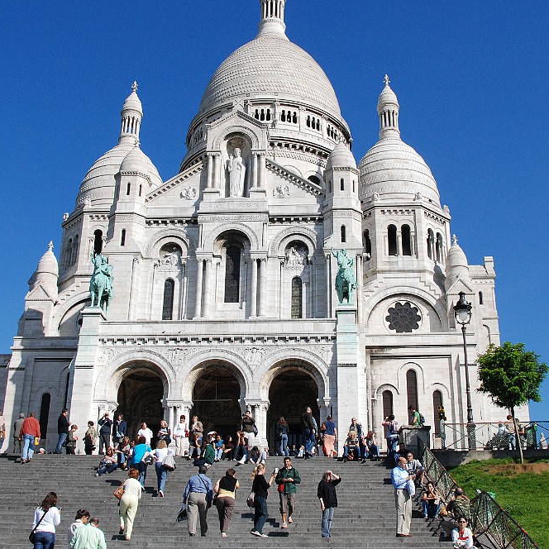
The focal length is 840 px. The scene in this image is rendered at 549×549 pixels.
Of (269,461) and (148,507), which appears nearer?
(148,507)

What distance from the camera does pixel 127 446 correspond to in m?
27.9

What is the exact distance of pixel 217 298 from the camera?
43414 mm

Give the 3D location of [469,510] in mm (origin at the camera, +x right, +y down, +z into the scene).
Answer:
(4870, 5901, 20984)

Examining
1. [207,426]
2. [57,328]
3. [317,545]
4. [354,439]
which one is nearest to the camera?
[317,545]

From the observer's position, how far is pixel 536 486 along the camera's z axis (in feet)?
92.1

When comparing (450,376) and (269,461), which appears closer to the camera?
(269,461)

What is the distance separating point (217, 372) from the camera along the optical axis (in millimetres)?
39807

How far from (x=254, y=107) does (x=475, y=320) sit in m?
22.1

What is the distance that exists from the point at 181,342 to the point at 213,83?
107ft

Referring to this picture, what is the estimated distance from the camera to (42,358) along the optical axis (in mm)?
47705

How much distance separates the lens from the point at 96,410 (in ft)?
123

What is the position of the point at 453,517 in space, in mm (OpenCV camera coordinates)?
(4403, 5987, 20648)

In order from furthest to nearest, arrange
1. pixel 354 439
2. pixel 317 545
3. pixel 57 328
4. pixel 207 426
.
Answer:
pixel 57 328
pixel 207 426
pixel 354 439
pixel 317 545

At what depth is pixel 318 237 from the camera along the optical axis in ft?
145

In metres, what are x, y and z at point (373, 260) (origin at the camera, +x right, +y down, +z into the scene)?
(6.46, -0.95, 54.69)

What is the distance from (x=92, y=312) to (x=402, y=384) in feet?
58.9

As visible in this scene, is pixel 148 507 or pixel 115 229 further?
pixel 115 229

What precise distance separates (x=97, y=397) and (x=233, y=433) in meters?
7.91

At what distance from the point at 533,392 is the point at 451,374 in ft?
33.1

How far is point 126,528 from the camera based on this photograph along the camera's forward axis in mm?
20071

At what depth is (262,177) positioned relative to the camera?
45779mm

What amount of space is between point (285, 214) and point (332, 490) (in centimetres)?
2608
